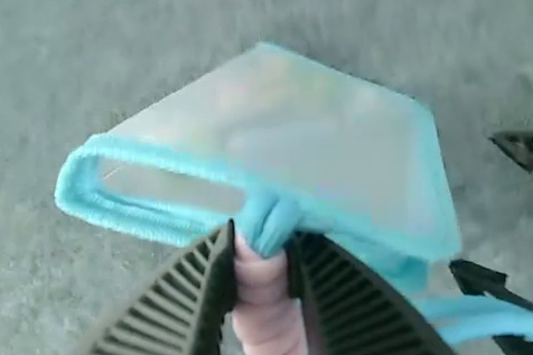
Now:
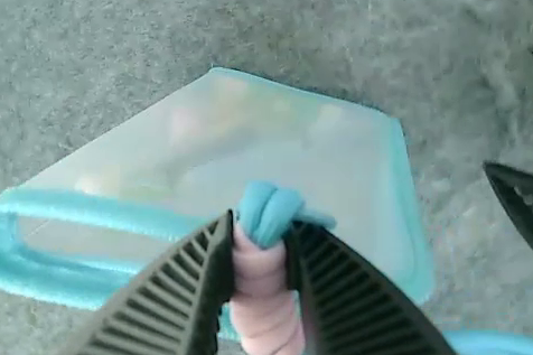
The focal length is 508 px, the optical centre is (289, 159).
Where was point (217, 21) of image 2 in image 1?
[289, 40]
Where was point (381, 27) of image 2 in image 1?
[441, 76]
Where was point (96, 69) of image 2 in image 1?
[165, 57]
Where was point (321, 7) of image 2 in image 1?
[389, 47]
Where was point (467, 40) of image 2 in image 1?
[519, 104]
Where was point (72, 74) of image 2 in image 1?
[140, 56]
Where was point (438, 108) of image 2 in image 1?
[483, 159]
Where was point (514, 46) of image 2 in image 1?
out of view
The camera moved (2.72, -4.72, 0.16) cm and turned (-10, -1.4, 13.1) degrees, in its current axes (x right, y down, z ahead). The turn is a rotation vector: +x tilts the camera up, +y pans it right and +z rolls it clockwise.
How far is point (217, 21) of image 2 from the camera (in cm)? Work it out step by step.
In image 1: (289, 40)
Lens distortion: small
Without the rotation = (289, 40) rotated by (10, 1.4, -13.1) degrees = (263, -56)
Shift in y = -56 - 21 = -77 px
Pixels from centre = -56 - 159 = -215 px
Depth = (focal length · move down - pixels from centre · move ahead) / shift = (508 · (-4.72) - (-215) · 0.16) / (-77) = (-2397.76 - (-34.4)) / (-77) = -2363.36 / (-77) = 30.7 cm
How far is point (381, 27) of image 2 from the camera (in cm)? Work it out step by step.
In image 1: (441, 76)
Lens distortion: small
Without the rotation = (441, 76) rotated by (10, 1.4, -13.1) degrees = (428, -55)
Shift in y = -55 - 27 = -82 px
Pixels from centre = -55 - 159 = -214 px
Depth = (focal length · move down - pixels from centre · move ahead) / shift = (508 · (-4.72) - (-214) · 0.16) / (-82) = (-2397.76 - (-34.24)) / (-82) = -2363.52 / (-82) = 28.8 cm
